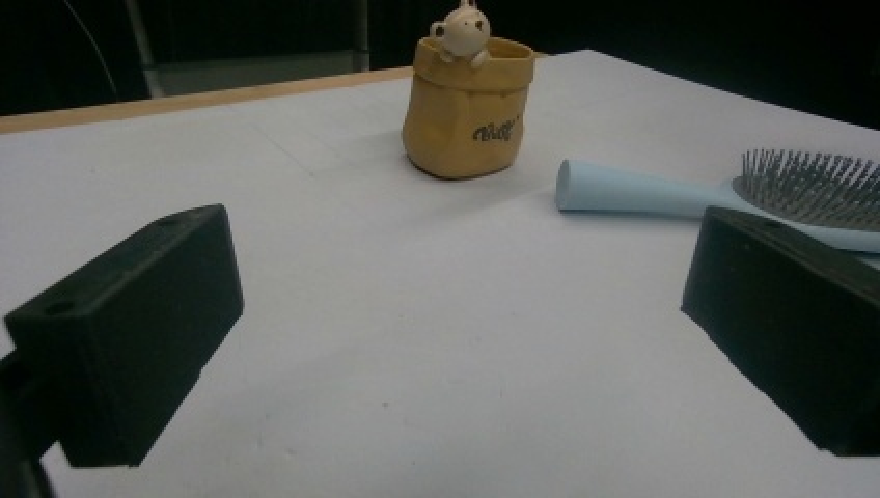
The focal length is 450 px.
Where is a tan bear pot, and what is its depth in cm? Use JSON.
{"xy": [463, 123], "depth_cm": 27.7}
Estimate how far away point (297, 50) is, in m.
1.677
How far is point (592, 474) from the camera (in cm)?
14.5
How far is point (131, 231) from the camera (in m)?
0.226
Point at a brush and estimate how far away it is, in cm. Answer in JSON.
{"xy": [810, 191], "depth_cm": 27.1}
